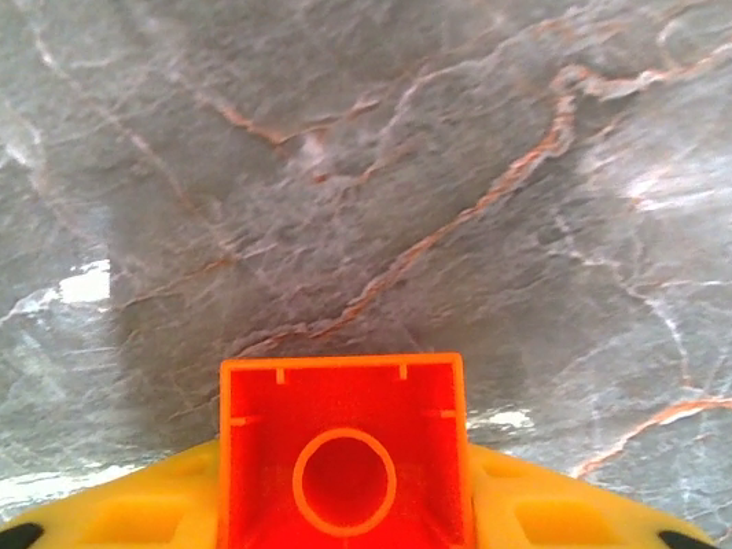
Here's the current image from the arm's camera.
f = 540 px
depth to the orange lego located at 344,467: 8.2cm.
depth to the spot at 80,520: 6.2cm.
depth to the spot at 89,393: 8.2cm.
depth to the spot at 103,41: 5.9cm.
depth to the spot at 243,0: 6.0cm.
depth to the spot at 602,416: 10.0cm.
